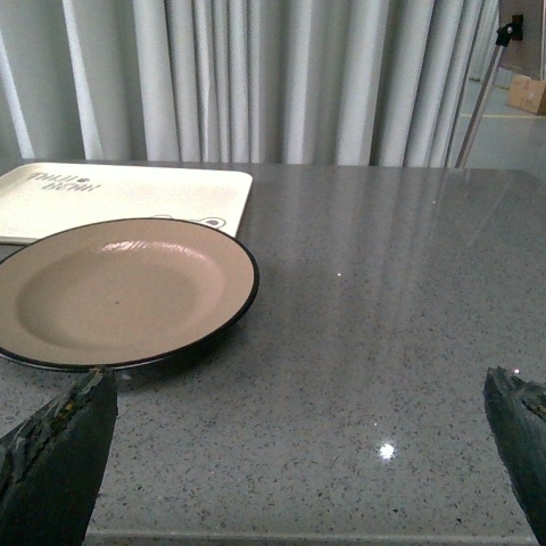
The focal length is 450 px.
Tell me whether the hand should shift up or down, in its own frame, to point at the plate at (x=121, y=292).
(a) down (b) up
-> a
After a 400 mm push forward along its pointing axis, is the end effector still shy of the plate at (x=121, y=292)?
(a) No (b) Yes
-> a
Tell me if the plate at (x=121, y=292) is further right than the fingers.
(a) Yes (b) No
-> b
